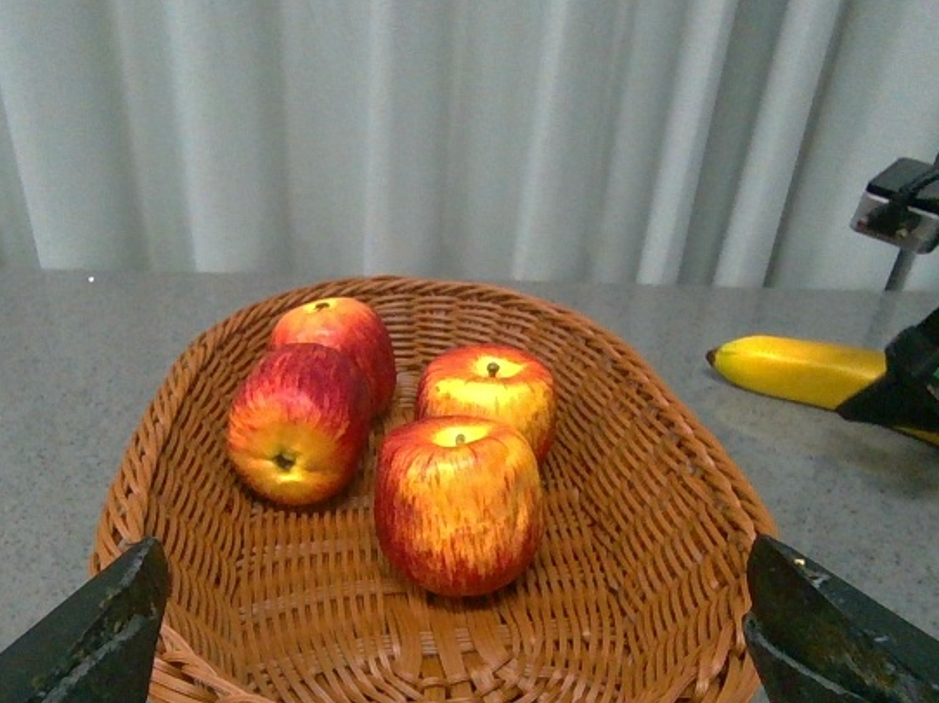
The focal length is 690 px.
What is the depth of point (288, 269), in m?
0.695
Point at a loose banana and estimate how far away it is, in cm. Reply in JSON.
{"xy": [801, 369], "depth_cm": 44.2}
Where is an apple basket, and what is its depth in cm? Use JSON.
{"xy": [645, 497], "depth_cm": 29.8}
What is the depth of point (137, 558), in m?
0.090
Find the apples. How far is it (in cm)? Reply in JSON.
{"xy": [458, 506], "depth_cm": 25.4}
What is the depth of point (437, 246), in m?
0.670
